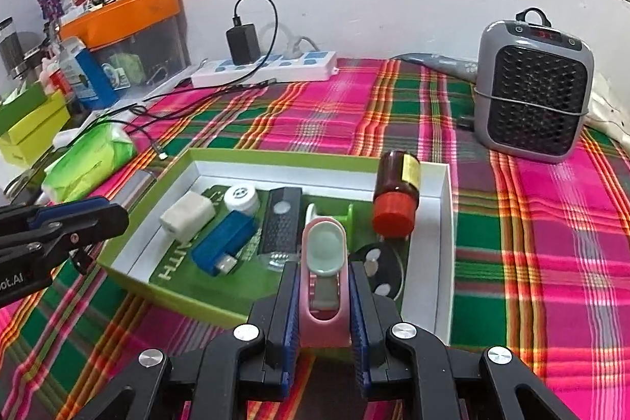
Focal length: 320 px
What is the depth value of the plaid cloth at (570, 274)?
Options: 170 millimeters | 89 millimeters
170 millimeters
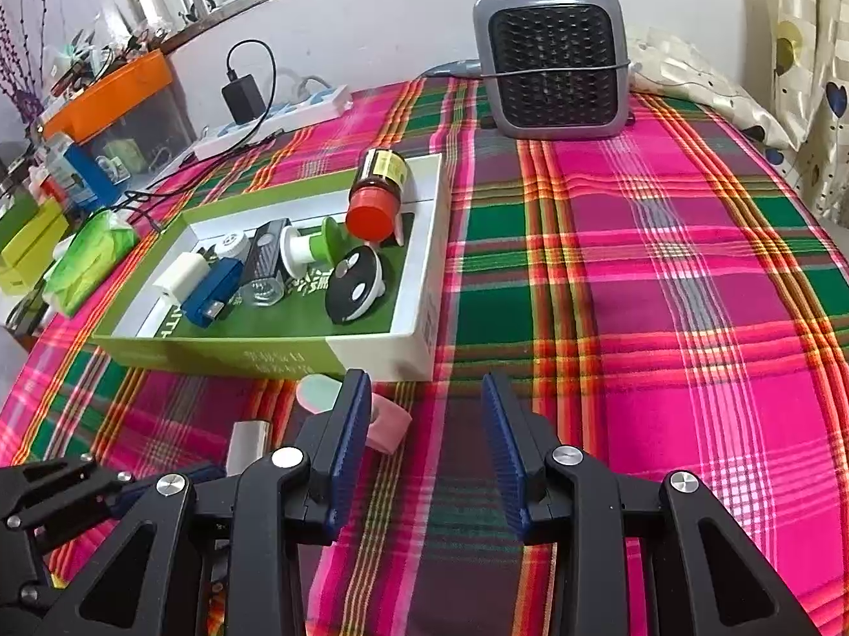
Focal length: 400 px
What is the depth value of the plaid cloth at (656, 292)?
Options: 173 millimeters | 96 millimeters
173 millimeters
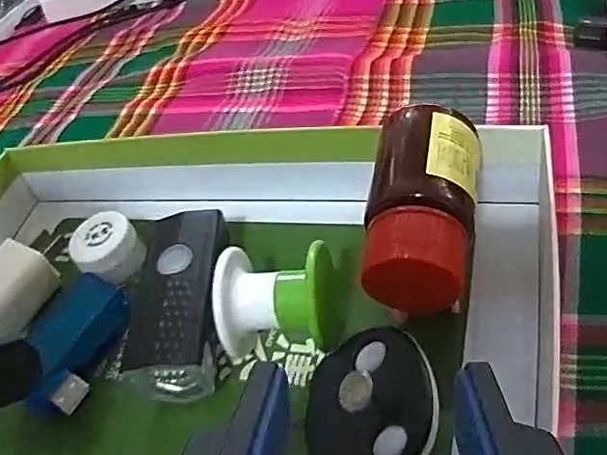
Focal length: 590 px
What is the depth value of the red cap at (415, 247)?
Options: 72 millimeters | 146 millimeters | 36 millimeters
146 millimeters
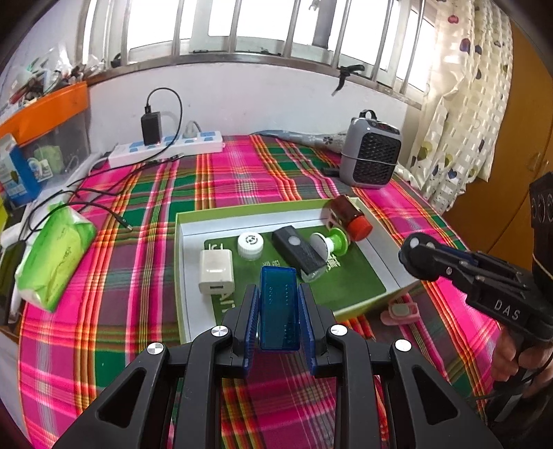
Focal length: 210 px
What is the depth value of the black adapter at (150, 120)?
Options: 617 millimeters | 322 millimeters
322 millimeters
